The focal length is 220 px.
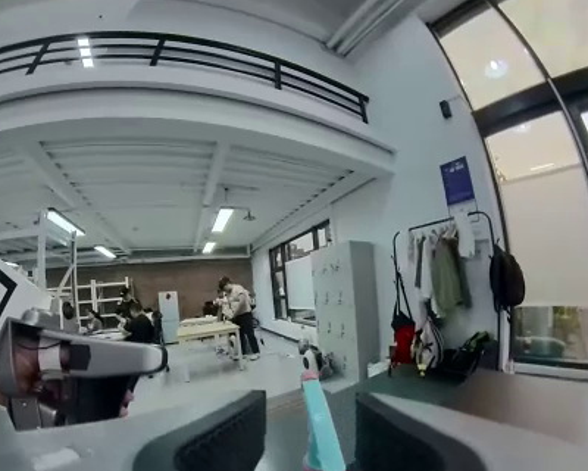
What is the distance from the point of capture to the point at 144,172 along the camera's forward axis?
98.73 inches

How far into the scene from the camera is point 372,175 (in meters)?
2.635

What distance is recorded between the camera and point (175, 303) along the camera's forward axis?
207.13 inches

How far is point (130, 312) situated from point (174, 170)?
9.546 ft

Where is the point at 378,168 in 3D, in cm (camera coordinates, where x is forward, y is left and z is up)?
(245.6, -94.0, 78.4)

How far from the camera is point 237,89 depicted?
1.717 meters

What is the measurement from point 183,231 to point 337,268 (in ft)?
12.267

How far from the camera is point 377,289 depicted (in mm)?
2661

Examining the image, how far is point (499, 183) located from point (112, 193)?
461.0 centimetres

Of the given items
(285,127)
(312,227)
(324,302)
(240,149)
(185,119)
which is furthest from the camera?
(312,227)

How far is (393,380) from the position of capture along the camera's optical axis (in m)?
1.657

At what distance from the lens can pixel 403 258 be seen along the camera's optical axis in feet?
7.013

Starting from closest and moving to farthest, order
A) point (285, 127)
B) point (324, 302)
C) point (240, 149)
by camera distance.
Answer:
1. point (285, 127)
2. point (240, 149)
3. point (324, 302)

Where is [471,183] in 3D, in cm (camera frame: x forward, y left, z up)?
(172.7, -159.2, 55.2)

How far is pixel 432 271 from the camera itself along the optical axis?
160.3 centimetres

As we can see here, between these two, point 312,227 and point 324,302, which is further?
point 312,227

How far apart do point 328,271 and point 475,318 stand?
1804 millimetres

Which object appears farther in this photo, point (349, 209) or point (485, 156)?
point (349, 209)

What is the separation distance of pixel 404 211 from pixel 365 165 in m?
0.673

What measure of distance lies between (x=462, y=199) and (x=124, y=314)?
5507 millimetres

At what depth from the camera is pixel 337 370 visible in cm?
258.5

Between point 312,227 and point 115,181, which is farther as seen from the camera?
point 312,227

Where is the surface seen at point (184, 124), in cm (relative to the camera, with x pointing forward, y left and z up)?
(158.2, 81.3, 85.2)
